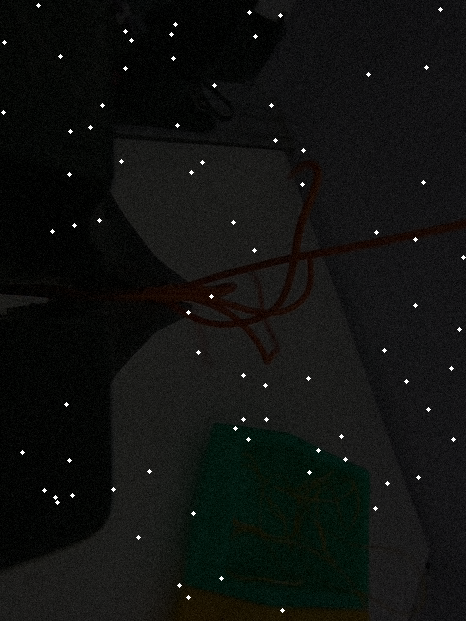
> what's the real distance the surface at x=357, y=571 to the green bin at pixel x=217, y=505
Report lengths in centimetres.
16.3 cm
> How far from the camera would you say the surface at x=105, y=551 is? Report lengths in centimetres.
26.6 cm
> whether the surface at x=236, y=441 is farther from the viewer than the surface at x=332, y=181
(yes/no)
no
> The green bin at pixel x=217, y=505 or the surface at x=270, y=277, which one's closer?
the green bin at pixel x=217, y=505
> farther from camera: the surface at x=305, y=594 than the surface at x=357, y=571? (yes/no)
no
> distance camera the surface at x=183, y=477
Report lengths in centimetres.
32.6 cm
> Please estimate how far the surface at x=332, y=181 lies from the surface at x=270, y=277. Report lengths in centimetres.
21.2 cm
